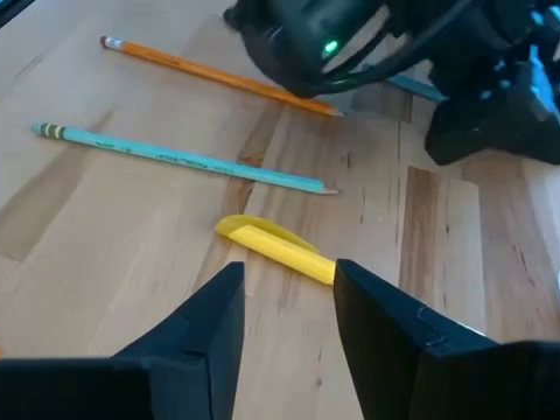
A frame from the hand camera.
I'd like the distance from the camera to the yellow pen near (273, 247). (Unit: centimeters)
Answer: Somewhere near 18.8 cm.
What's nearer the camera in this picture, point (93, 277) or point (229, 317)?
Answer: Point (229, 317) is closer.
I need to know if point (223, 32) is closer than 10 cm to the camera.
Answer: no
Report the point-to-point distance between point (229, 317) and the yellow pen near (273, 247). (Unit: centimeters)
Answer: Around 11.5 cm, point to point.
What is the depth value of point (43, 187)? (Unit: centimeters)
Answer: Depth: 19.7 cm.
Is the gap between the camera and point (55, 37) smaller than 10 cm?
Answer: no
